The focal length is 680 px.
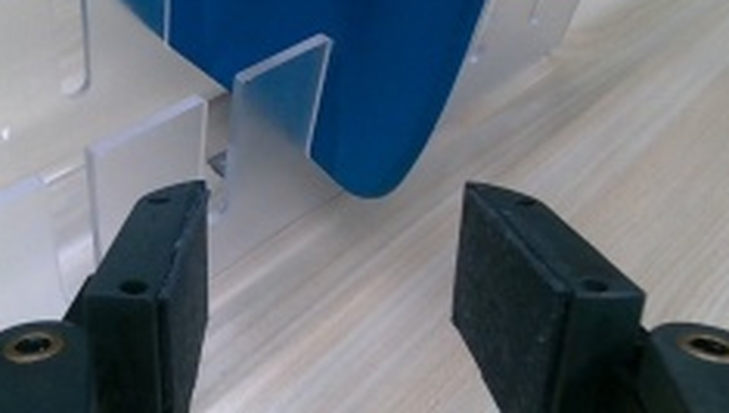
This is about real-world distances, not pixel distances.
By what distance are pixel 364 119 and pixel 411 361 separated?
6.8 cm

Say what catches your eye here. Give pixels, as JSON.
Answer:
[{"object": "clear rack", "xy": [23, 131]}]

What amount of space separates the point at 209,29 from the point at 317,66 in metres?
0.055

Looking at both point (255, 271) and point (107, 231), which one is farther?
point (255, 271)

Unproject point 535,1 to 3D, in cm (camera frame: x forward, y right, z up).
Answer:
(25.4, 6.0, 7.3)

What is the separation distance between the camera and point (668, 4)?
350 mm

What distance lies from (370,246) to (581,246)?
124 millimetres

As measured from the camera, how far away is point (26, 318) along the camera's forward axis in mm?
139

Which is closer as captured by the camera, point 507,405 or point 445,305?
point 507,405

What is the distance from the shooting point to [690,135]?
27.8cm

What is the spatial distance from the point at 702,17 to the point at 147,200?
326mm

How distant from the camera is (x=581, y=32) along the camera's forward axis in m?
0.320

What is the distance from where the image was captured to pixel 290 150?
18.5 cm

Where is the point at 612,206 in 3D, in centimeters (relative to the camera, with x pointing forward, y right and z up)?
(24.3, 8.5, 0.0)

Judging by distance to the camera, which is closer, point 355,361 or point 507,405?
point 507,405

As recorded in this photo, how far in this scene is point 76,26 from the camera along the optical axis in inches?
7.94

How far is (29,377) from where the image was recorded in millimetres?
64

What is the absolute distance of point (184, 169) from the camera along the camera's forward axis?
0.152 metres
